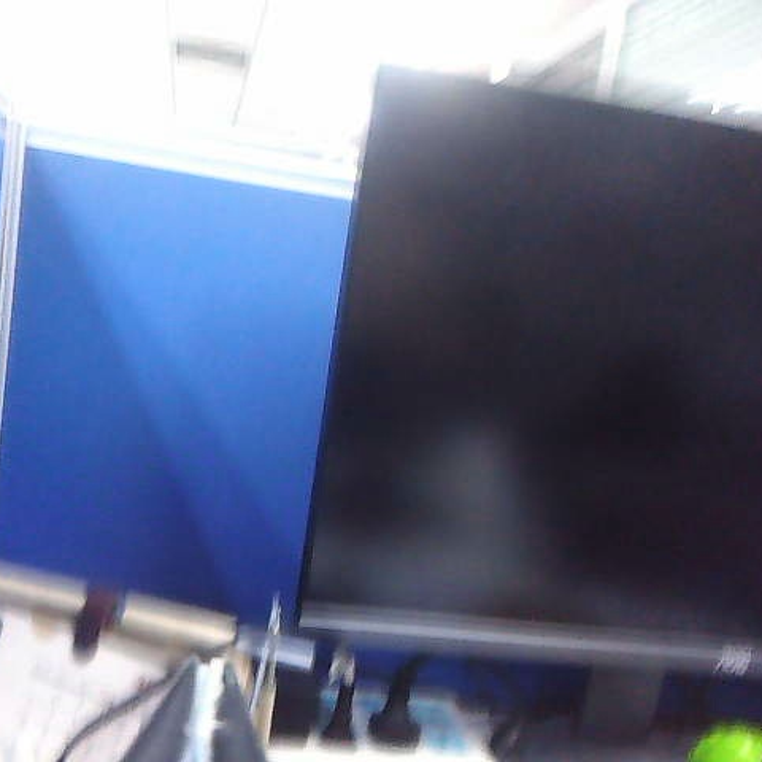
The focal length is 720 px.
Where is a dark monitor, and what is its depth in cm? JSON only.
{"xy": [550, 367], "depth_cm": 46.8}
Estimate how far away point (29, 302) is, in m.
0.566
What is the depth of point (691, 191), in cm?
46.4
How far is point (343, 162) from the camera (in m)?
0.581
